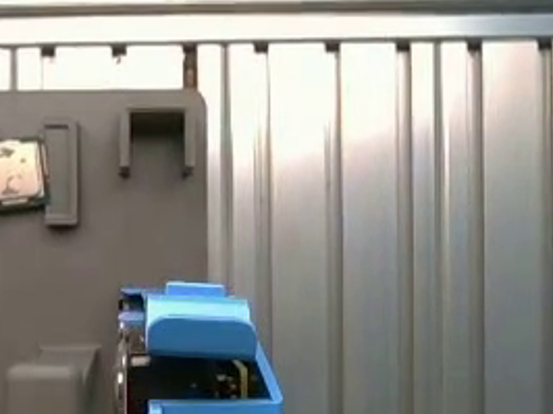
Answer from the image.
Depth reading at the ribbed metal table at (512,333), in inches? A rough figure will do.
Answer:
19 inches from the camera.
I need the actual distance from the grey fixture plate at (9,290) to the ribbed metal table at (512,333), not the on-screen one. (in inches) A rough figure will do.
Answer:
11 inches
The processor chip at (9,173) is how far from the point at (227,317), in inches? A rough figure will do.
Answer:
13 inches or so.
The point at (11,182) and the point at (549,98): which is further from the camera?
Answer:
The point at (549,98) is further away.
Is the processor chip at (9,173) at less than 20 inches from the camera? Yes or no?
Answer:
yes
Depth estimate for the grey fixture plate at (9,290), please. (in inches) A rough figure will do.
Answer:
I'd estimate 17 inches.
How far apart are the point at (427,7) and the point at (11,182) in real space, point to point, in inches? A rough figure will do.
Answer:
Around 10 inches.
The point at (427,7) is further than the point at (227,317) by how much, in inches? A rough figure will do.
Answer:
Estimated 14 inches.
